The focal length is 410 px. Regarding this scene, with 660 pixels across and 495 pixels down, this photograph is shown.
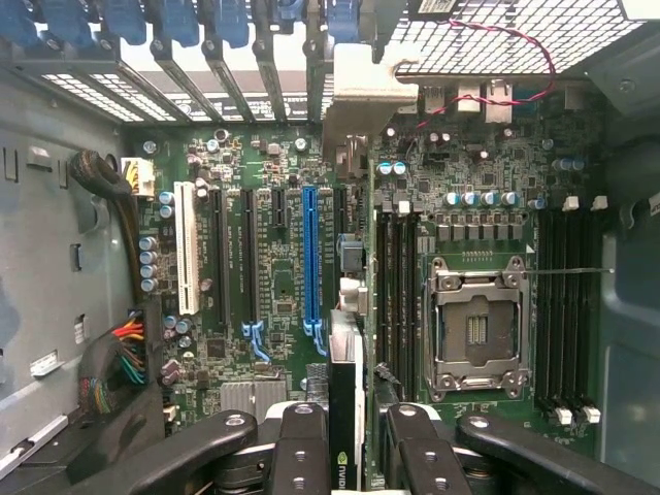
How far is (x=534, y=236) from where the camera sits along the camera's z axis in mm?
284

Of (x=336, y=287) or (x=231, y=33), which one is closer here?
(x=231, y=33)

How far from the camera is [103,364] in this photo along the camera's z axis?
0.696ft

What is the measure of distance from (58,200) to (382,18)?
175 millimetres

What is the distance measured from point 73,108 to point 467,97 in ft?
0.69

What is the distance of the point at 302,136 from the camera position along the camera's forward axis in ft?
0.89

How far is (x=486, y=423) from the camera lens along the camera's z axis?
10.3 cm

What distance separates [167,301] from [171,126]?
0.383 ft

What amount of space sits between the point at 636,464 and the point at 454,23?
0.959 ft

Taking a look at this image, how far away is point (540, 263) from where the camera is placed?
0.931 feet

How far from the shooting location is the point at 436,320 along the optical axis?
27.9 cm

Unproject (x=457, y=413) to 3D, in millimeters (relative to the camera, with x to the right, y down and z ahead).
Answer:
(92, 116, 290)

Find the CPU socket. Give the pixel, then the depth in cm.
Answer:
[477, 328], 28.5 cm

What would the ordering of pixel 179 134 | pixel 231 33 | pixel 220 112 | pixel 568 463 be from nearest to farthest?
pixel 568 463 → pixel 231 33 → pixel 220 112 → pixel 179 134

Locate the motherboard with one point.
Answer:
(279,299)

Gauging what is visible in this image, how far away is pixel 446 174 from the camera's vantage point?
0.28 m

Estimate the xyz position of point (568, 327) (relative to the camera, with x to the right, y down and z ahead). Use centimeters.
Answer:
(16.9, 5.3, 28.4)

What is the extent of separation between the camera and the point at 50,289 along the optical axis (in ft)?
0.63

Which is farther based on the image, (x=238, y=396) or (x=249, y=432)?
(x=238, y=396)
